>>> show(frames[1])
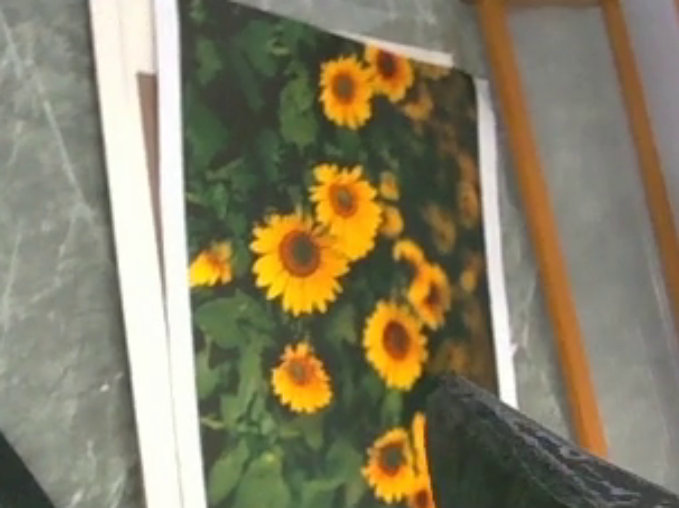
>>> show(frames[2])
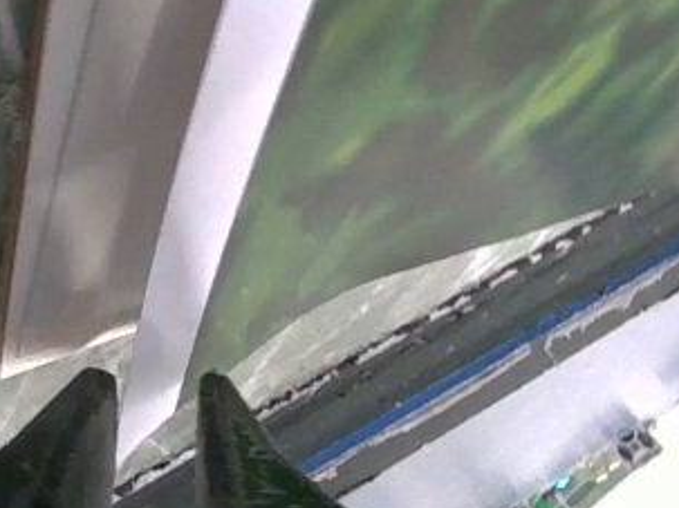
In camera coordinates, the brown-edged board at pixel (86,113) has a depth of 4.3 in.
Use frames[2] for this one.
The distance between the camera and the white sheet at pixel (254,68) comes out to 4.8 in.
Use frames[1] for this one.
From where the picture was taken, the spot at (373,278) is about 24.5 in away.
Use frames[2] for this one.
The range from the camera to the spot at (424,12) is 5.3 in.
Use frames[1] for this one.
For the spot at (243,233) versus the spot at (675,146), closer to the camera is the spot at (243,233).
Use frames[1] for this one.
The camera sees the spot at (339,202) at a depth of 24.1 in.
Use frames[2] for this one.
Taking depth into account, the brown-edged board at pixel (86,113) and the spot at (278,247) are 2.2 in apart.
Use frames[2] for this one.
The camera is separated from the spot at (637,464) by 31.4 in.
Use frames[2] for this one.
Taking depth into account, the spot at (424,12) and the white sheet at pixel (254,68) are 1.1 in apart.
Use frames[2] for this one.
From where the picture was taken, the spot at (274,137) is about 5.3 in away.
